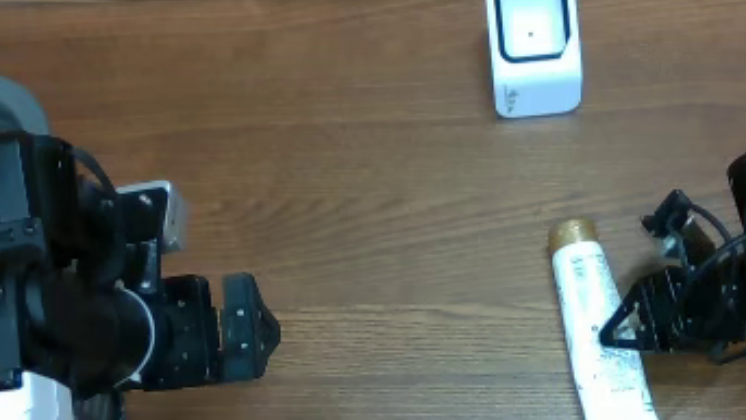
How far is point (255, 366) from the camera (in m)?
0.609
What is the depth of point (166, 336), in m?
0.592
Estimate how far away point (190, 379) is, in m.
0.596
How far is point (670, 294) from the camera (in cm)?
81.4
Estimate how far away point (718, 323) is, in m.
0.820
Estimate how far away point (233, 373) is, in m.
0.612
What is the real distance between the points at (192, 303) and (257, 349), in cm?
4.8
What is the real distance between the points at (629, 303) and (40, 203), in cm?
49.8
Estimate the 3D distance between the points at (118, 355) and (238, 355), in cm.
8.1
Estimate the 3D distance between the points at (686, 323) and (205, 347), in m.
0.400
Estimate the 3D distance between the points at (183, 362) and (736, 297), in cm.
43.6
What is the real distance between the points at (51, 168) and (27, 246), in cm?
8.9
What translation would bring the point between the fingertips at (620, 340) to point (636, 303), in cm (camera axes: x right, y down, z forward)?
0.5, -3.3, -5.8
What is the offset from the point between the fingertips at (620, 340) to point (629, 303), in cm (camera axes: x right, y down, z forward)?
-0.1, -3.3, -5.9
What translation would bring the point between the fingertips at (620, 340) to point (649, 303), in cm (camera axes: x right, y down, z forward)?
1.2, -3.2, -8.2
